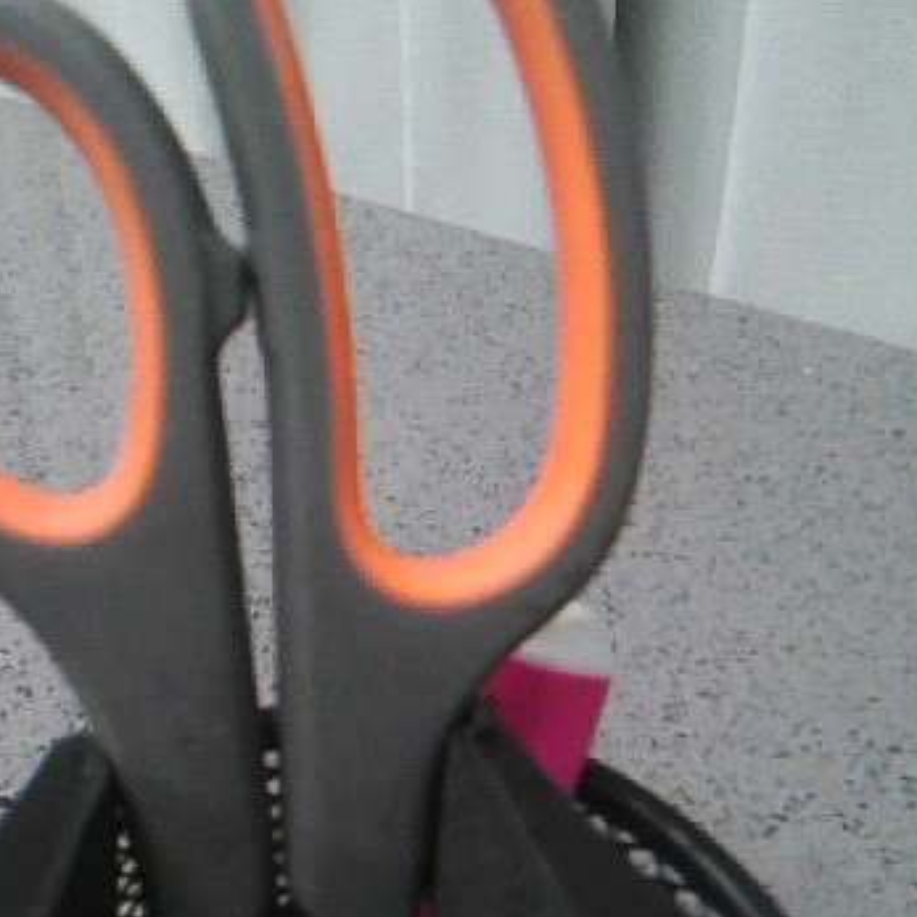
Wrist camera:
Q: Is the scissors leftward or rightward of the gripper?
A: Left.
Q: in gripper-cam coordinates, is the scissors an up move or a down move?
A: Up.
